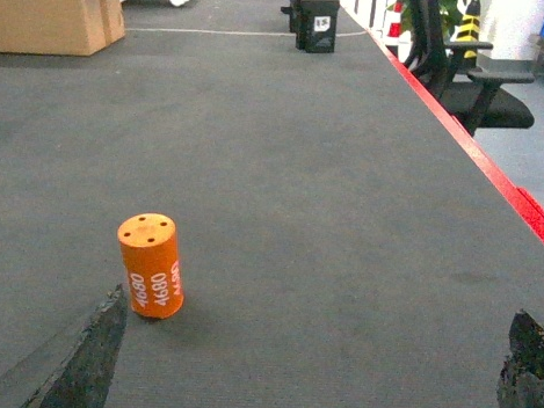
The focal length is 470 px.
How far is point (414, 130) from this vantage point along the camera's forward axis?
0.796 m

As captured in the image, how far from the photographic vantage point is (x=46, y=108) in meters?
0.825

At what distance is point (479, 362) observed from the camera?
0.367 m

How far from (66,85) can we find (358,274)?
0.769 m

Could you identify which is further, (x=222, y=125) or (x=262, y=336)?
(x=222, y=125)

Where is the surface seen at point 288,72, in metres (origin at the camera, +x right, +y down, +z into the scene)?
(0.037, -0.302, 1.071)

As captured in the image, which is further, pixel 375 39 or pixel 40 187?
pixel 375 39

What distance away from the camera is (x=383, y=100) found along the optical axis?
92.4 cm

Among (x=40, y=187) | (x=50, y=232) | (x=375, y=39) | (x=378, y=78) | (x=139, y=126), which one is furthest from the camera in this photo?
(x=375, y=39)

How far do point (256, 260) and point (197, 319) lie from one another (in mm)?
96

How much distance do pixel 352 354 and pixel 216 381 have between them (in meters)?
0.107

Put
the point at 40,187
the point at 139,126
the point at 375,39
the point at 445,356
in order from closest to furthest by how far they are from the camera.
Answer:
1. the point at 445,356
2. the point at 40,187
3. the point at 139,126
4. the point at 375,39

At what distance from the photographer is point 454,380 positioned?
351 mm

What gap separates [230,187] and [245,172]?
49 mm

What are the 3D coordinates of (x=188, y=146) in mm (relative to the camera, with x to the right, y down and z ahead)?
(-126, -86, 702)

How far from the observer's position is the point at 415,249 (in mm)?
492

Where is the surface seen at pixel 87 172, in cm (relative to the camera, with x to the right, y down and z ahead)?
(-24.8, -4.3, 61.8)

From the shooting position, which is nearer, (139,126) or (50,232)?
(50,232)

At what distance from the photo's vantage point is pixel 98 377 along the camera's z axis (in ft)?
0.285

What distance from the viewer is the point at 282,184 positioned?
60.7 centimetres

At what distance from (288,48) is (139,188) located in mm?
837

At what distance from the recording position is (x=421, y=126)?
2.668ft

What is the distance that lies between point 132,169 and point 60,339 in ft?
1.864
